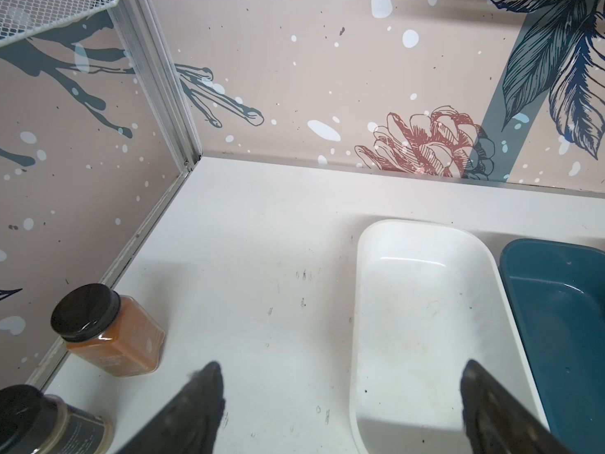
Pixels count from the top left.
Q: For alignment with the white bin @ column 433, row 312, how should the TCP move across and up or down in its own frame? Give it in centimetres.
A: right 11.7, down 16.9
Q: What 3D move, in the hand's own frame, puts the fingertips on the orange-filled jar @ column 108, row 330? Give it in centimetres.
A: left 19.4, down 9.7, forward 10.4
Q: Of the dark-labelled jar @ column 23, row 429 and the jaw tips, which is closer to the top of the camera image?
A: the jaw tips
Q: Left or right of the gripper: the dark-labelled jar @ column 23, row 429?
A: left
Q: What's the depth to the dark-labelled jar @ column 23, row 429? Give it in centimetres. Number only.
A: 17.7
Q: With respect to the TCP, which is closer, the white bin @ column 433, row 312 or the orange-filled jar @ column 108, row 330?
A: orange-filled jar
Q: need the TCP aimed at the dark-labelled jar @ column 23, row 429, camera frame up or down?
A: down
